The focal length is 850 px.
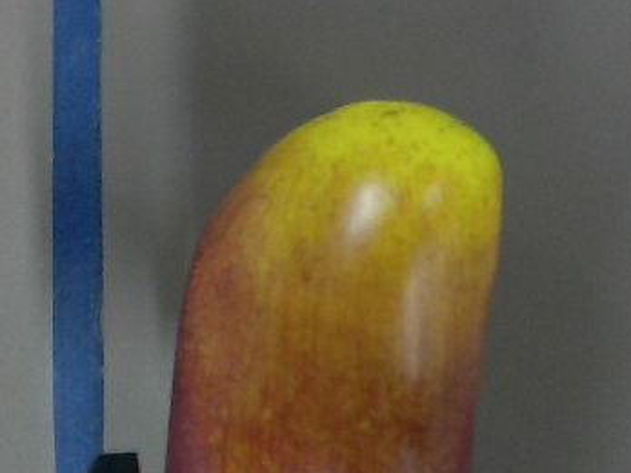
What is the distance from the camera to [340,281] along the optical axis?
0.527ft

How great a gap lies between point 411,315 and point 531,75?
6.8 cm

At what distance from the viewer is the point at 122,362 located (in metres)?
0.206

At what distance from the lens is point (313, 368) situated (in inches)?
6.44

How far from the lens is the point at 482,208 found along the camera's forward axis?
16.6cm

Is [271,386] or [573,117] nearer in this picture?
[271,386]

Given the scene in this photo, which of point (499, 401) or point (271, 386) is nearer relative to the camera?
point (271, 386)

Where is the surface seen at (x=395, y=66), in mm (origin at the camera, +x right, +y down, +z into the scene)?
(18, -39, 194)

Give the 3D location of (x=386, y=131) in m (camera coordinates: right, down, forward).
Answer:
(0.014, -0.020, 0.166)

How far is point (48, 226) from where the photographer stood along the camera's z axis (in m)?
0.199

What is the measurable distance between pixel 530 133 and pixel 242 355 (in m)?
0.084

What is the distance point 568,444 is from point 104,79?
141 mm

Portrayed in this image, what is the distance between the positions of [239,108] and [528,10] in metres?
0.070

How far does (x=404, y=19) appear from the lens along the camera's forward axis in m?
0.192

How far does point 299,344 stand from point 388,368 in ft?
0.058

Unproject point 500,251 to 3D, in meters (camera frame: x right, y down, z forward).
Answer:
(0.044, 0.004, 0.201)

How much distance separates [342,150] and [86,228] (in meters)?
0.070

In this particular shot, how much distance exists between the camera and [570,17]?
19.1cm

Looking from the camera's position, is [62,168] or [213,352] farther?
[62,168]

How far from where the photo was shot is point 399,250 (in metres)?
0.160

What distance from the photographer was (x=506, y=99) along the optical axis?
195mm
